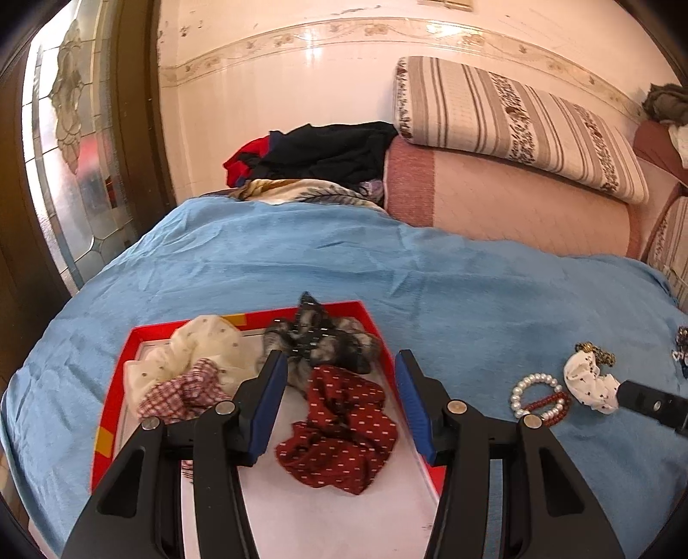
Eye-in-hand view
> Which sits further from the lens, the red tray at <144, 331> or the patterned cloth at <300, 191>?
the patterned cloth
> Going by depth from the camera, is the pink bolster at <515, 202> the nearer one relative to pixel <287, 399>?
Nope
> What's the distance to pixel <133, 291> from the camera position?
Looks like 338 millimeters.
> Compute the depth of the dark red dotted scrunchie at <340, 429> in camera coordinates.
159 millimeters, roughly.
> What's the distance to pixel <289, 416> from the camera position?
Maybe 197 millimeters.
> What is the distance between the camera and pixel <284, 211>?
About 514 millimeters.
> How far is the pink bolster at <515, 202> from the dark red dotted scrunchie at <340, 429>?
They're about 575 millimeters apart.
